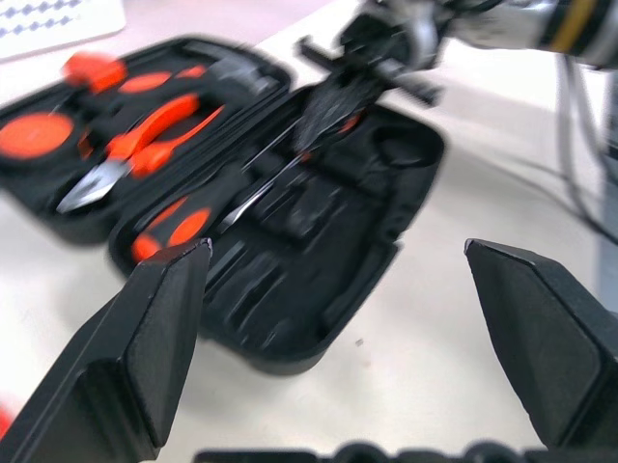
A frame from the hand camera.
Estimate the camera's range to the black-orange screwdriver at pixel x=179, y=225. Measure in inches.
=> about 8.7in
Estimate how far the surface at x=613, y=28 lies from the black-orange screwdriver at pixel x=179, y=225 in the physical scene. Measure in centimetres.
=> about 30.9cm
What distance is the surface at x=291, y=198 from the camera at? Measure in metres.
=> about 0.254m
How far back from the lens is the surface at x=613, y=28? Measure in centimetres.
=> about 25.0cm
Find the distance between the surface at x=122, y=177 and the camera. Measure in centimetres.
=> about 24.1cm
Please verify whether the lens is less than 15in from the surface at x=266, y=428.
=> yes
